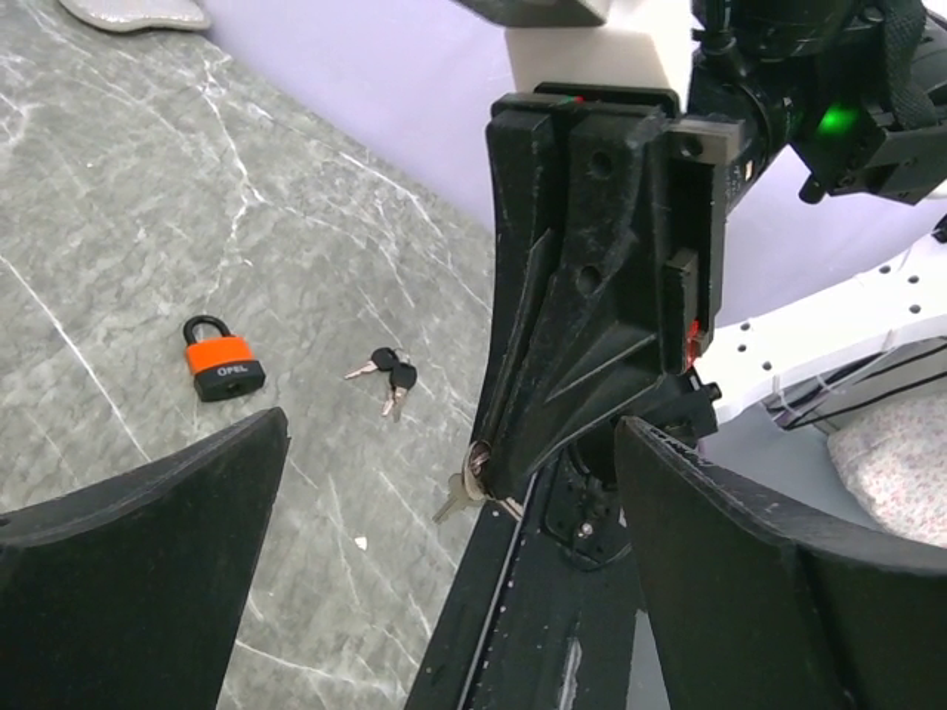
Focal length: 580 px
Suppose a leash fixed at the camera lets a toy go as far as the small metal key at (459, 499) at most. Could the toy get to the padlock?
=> No.
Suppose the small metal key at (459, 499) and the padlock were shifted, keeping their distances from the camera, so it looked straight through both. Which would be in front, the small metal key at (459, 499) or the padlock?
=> The small metal key.
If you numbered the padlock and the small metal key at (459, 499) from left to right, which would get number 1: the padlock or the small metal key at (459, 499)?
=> The padlock.
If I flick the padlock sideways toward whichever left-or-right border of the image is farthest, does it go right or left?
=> Right.
